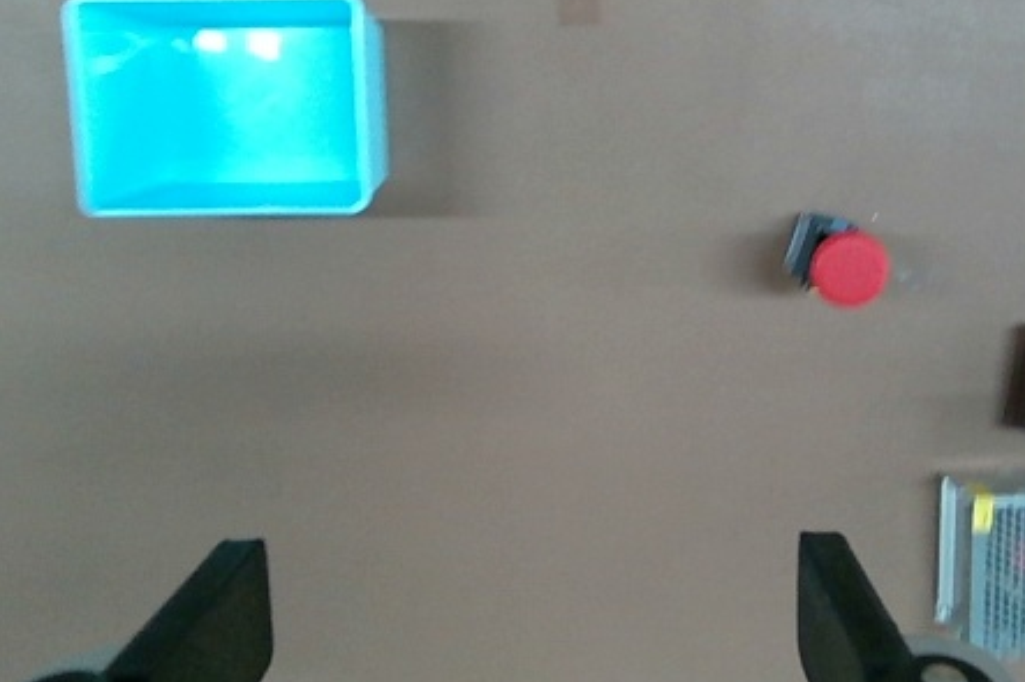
Question: how wide would u say the red button seen at 852,264 is
Give it in cm.
Answer: ~4.0 cm

Question: Please report the distance between the lens and the red button seen at 852,264. Give it in cm.
Answer: ~45.3 cm

